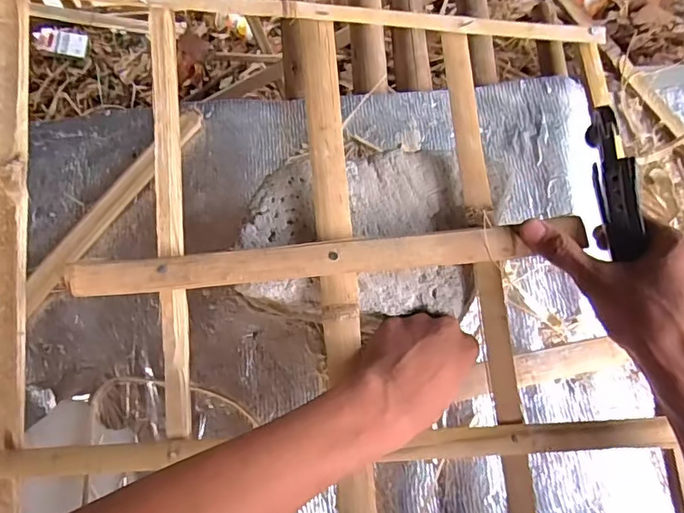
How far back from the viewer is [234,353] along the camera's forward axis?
459 millimetres

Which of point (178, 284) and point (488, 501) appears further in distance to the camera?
point (488, 501)

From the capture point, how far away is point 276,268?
379 millimetres

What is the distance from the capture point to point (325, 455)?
286 millimetres

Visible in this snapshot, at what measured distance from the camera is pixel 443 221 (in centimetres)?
41.6

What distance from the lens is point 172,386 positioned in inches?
14.73

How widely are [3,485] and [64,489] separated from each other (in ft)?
0.168

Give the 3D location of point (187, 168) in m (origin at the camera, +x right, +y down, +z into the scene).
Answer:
(-0.155, -0.089, 0.514)

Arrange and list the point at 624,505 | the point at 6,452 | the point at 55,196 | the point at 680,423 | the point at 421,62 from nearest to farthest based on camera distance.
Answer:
the point at 680,423 < the point at 6,452 < the point at 624,505 < the point at 55,196 < the point at 421,62

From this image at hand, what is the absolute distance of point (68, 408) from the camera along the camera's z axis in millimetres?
445

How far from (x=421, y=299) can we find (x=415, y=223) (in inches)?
2.48

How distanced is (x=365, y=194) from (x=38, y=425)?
342mm

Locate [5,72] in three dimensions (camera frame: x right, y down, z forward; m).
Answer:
(-0.266, -0.145, 0.403)

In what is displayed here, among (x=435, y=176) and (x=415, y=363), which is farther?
(x=435, y=176)

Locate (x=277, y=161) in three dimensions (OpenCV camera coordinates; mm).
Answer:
(-67, -99, 527)

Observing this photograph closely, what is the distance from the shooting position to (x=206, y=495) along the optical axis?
240 millimetres

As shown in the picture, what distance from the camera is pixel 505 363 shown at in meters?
0.375

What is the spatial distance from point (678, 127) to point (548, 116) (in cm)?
15.8

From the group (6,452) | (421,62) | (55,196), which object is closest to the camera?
(6,452)

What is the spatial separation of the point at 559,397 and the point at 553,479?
68 mm

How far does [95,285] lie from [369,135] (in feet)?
1.003

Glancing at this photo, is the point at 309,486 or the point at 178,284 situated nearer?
the point at 309,486

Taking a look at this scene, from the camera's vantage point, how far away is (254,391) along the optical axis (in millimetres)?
450
